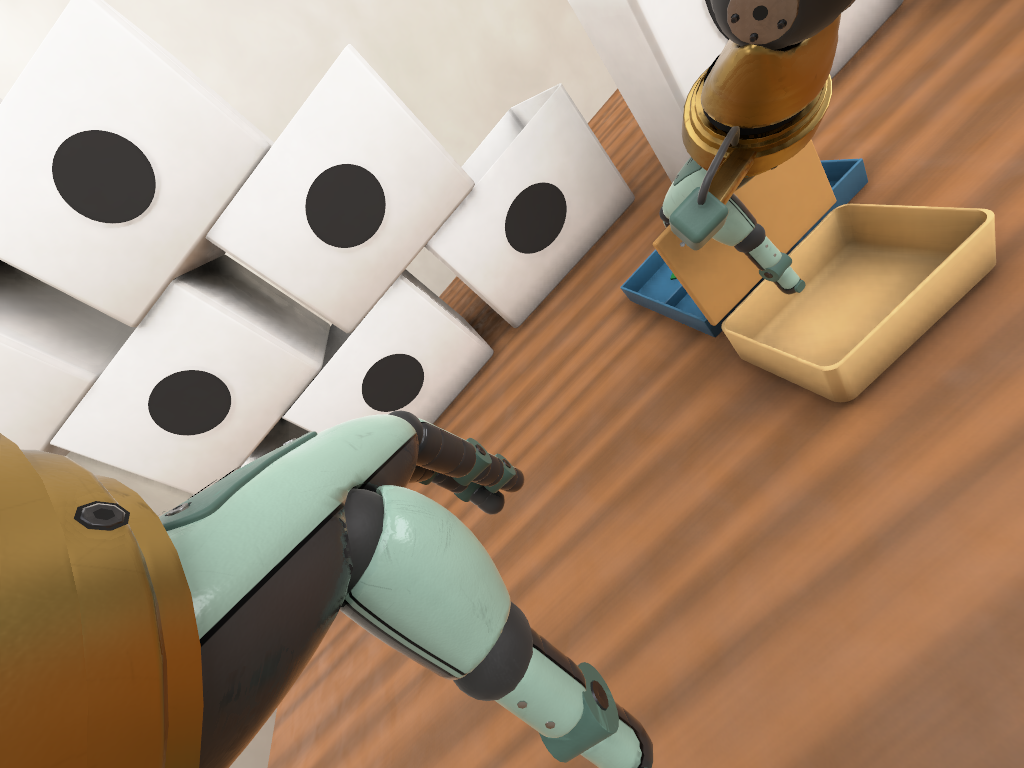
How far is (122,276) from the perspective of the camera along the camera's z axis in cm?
48.5

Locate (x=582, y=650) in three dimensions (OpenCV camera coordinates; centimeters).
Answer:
(5.8, 21.7, 32.1)

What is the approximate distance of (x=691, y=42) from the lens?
1.362 ft

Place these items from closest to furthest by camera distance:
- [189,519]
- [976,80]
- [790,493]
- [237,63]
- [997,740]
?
[189,519]
[997,740]
[790,493]
[976,80]
[237,63]

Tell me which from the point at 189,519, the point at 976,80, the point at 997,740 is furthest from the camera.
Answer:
the point at 976,80

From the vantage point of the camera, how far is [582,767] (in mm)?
277

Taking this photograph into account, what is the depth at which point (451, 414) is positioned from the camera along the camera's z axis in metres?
0.697

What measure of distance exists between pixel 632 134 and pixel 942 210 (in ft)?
2.246

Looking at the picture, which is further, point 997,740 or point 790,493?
point 790,493

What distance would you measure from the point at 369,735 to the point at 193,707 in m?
0.537

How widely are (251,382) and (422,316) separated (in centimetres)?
27.3

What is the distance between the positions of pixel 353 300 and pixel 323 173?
0.550ft

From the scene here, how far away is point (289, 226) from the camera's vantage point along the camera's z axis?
0.523 metres

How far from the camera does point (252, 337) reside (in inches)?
22.28

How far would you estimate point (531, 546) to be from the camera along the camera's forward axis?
415 millimetres

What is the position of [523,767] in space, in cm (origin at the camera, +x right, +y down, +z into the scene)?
(0.9, 29.6, 30.3)

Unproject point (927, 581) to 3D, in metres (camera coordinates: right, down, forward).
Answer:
(0.227, 0.108, 0.215)

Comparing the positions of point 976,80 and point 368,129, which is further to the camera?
point 368,129

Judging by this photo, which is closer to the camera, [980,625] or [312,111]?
[980,625]

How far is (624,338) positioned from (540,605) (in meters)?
0.314

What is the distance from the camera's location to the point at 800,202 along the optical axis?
318 mm

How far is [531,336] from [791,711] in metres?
0.520

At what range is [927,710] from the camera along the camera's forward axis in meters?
0.192
